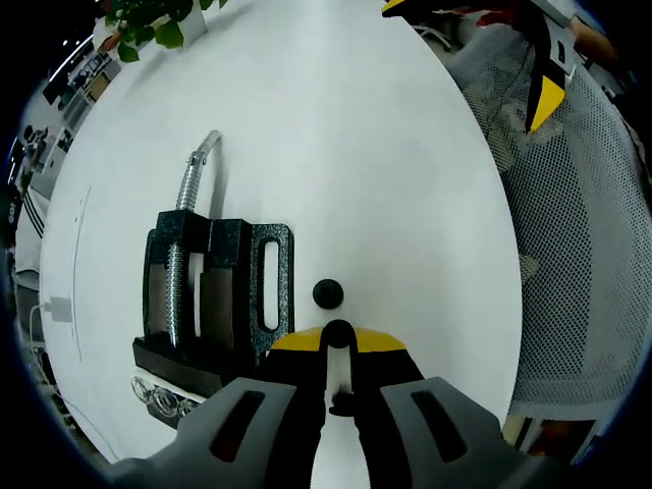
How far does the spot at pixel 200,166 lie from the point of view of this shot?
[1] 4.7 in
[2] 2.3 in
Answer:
1
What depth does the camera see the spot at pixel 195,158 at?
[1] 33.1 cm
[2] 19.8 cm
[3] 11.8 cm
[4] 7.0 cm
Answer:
3
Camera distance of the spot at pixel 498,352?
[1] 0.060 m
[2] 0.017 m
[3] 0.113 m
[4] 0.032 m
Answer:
3
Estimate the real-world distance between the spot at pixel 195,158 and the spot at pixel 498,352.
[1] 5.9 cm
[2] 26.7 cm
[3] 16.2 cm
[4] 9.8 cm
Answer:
2
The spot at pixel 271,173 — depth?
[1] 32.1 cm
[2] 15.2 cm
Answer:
2
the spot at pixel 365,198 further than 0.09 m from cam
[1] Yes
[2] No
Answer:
1
